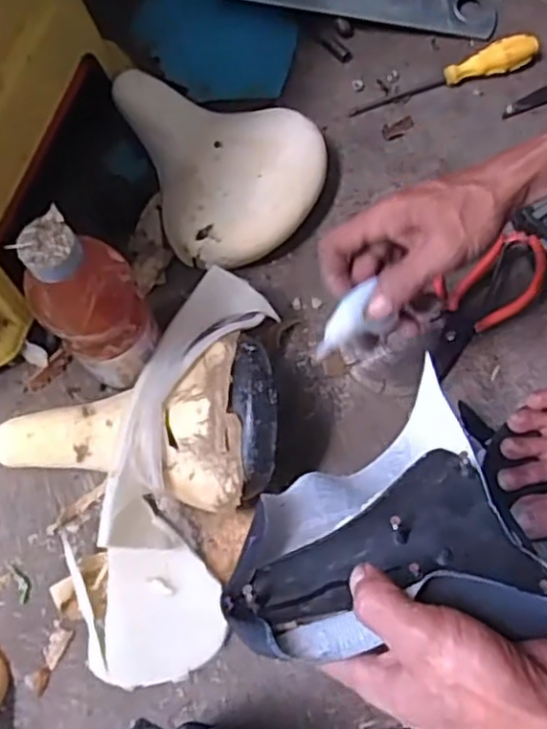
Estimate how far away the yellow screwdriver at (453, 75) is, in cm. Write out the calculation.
Edges: (349, 113), (538, 56)
Actual size parallel to the image plane ≈ 20.8 cm
Apparent size = √((538 − 349)² + (113 − 56)²) = 197 px
Focal length ≈ 700 px
Depth = focal length × actual size ÷ apparent size = 700 × 20.8 ÷ 197 = 73.9 cm
